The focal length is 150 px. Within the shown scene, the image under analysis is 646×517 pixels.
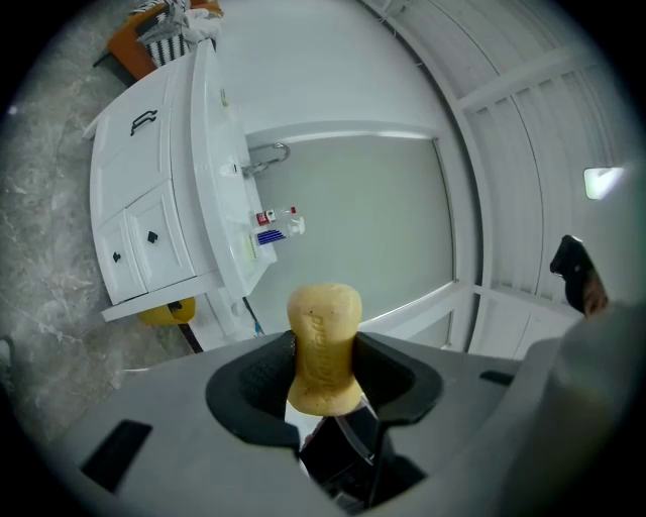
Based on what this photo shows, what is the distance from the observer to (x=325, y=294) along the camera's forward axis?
0.303 feet

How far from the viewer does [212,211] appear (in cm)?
31.4

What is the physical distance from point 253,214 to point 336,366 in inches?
29.61

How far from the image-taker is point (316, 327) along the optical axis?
0.09m

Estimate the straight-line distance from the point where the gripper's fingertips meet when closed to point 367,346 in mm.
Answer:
41

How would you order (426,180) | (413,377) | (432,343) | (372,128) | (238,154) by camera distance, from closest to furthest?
(413,377), (238,154), (372,128), (426,180), (432,343)

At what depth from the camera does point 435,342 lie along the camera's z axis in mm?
1559

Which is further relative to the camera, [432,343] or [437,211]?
[432,343]

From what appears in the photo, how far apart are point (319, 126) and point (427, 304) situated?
175.3 centimetres

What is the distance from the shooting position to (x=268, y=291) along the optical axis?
1.05 meters

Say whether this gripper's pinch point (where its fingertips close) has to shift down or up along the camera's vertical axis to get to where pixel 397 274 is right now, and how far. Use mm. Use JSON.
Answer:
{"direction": "down", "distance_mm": 95}

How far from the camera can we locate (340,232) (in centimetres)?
107.5

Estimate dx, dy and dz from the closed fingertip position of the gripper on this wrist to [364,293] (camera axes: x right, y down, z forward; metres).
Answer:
(0.341, 0.241, 1.082)

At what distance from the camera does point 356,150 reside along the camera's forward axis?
1.01m

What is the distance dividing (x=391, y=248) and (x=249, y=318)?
1.24m

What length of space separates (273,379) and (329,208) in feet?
3.45

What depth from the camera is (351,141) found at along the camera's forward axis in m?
0.99

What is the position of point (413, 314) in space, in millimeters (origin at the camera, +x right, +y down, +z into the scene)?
(833, 524, 1220)

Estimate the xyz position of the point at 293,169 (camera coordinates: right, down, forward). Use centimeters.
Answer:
(-19.3, -59.4, 93.7)

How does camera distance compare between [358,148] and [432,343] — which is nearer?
[358,148]

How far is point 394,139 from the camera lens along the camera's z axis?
1.06 m

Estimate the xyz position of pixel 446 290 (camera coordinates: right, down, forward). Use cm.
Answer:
(135.9, 36.3, 137.3)

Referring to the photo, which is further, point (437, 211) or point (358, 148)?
point (437, 211)

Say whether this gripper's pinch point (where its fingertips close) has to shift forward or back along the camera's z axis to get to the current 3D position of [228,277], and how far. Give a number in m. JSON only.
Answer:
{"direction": "forward", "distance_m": 0.227}

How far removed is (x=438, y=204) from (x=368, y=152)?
883 mm

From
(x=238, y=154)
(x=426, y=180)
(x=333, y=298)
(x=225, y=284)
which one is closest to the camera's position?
(x=333, y=298)

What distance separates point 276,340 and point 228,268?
13.01 inches
